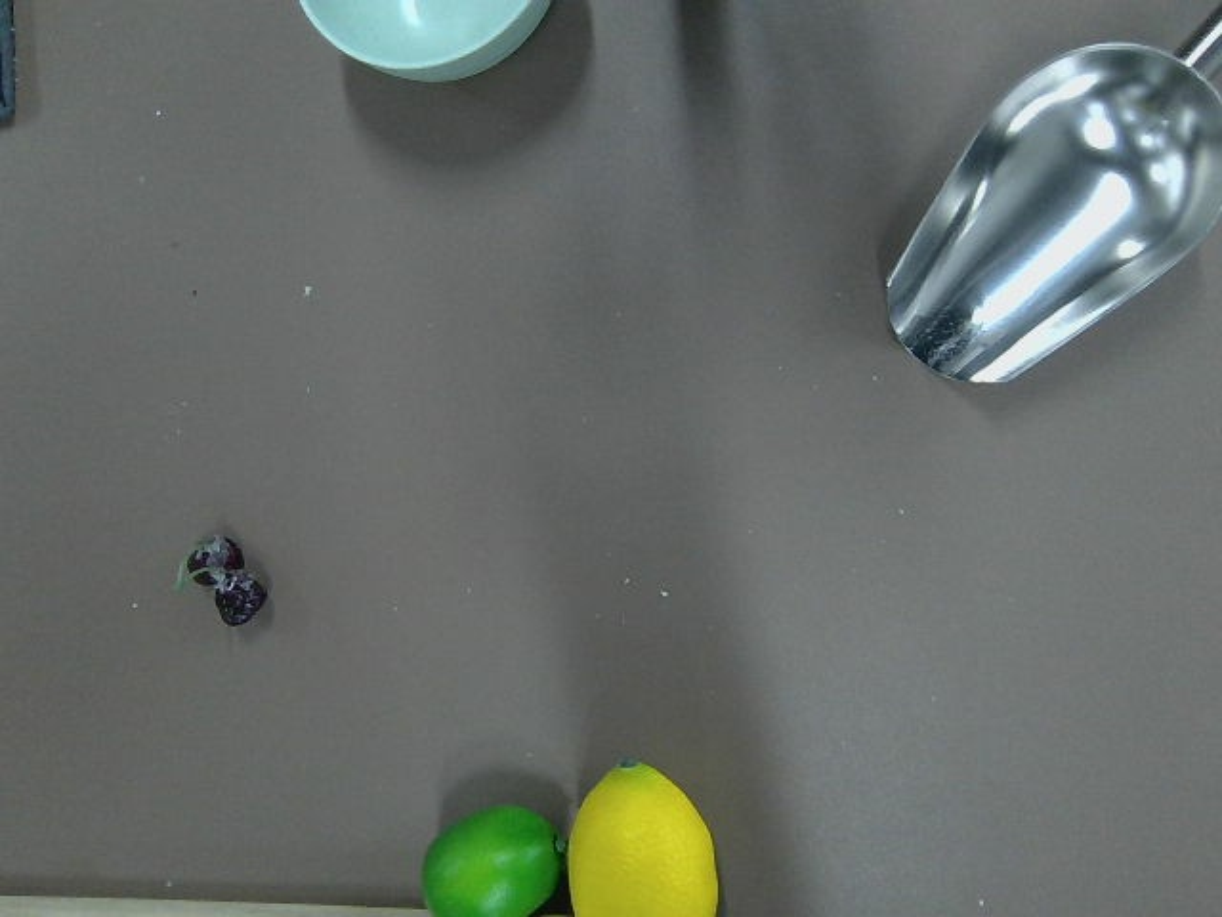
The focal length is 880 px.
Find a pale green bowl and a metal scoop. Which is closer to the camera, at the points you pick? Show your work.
Pale green bowl: pixel (417, 39), depth ~ 44.9 cm
Metal scoop: pixel (1083, 190), depth ~ 37.1 cm
Comparison: 37.1 < 44.9
Answer: metal scoop
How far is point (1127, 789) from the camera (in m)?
0.389
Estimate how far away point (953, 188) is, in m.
0.380
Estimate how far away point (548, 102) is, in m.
0.444
